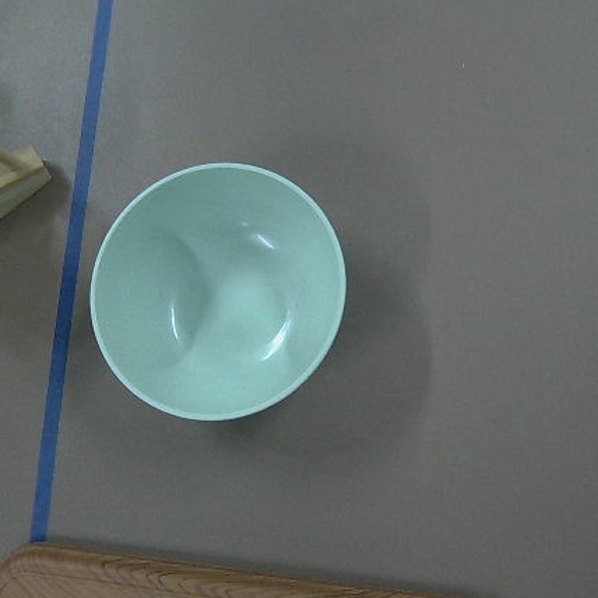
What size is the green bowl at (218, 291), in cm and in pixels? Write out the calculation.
Actual span: about 13.4 cm
Edge pixels: (218, 164), (218, 419)
Apparent span = 419 - 164 = 255 px
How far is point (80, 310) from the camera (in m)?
0.398
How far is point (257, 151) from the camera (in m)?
0.404
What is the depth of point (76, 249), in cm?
40.6
